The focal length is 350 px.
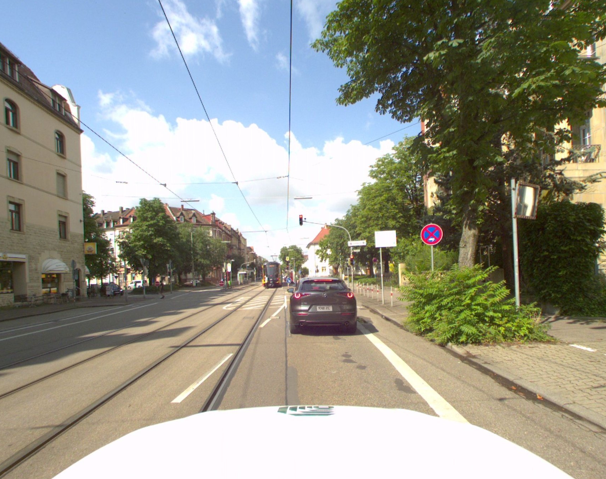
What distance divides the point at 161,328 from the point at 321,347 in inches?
234

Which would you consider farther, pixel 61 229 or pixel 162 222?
pixel 162 222

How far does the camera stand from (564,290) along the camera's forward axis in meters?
9.59

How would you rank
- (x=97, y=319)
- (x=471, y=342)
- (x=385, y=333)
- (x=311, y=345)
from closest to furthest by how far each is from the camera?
(x=471, y=342) → (x=311, y=345) → (x=385, y=333) → (x=97, y=319)

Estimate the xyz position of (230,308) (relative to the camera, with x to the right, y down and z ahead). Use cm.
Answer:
(-369, 346, 1717)

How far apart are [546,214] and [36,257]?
3059 cm

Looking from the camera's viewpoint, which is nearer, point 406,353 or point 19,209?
point 406,353

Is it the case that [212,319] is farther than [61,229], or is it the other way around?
[61,229]

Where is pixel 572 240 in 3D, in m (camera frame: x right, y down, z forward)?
(7.20, 0.06, 9.32)

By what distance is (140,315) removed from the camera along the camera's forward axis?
54.1 feet

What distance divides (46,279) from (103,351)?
30.0 meters

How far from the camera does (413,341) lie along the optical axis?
783 cm

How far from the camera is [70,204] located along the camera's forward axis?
30.1m

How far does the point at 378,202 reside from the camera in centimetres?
3544

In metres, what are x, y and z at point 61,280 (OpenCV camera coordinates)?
(-19.63, 3.34, 27.66)

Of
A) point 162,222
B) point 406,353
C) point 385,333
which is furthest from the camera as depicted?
point 162,222

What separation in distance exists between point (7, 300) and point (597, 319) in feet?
98.0

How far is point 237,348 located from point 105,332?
597 cm

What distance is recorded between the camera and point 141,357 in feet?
21.8

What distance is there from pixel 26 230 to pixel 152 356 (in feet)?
80.2

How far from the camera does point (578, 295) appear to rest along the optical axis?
31.2 feet

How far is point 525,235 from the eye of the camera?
1058cm

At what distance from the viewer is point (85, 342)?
883 centimetres
